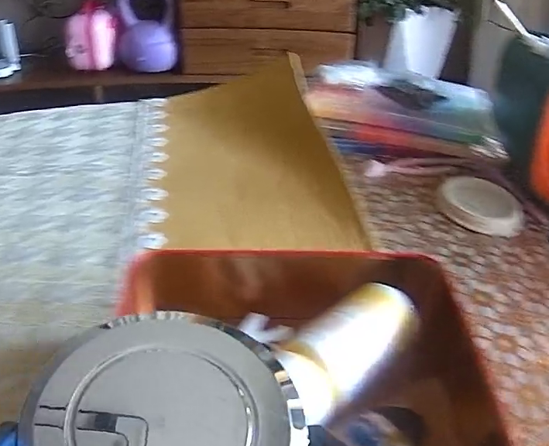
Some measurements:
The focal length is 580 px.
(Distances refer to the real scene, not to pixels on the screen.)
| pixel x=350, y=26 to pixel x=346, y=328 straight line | 1.47 metres. |
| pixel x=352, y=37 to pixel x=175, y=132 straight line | 1.17 metres. |
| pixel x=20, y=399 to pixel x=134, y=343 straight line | 0.21 metres. |
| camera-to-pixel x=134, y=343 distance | 0.14 metres. |
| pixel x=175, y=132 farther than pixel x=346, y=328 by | 0.31 metres. |
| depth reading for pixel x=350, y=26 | 1.61 metres. |
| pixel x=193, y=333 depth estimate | 0.14 metres. |
